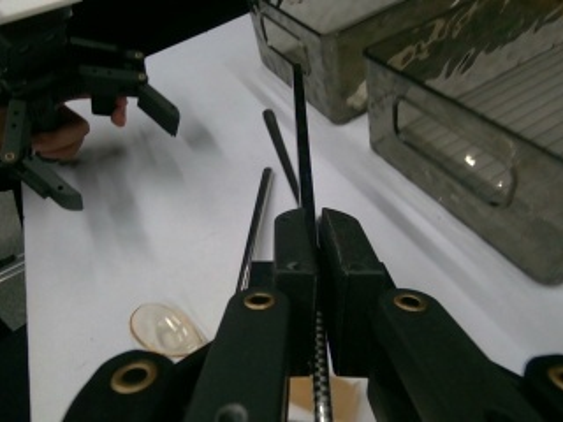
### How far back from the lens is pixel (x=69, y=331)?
23.7 centimeters

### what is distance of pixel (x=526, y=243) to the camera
18.8 centimeters

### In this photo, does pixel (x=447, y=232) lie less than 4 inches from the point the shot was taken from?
no

